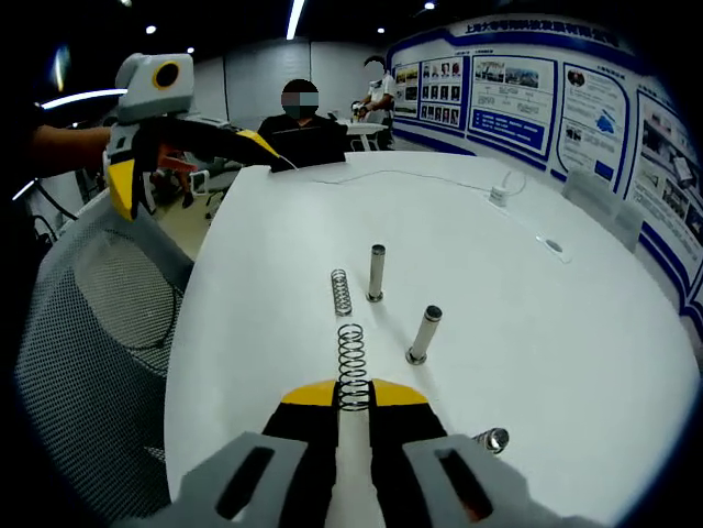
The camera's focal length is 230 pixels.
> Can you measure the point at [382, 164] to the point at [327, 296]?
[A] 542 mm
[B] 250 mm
[A]
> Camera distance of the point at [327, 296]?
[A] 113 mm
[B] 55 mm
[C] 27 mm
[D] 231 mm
[D]
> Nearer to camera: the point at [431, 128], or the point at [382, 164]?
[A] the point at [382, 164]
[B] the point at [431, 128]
[A]
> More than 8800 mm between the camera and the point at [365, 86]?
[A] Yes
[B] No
[B]
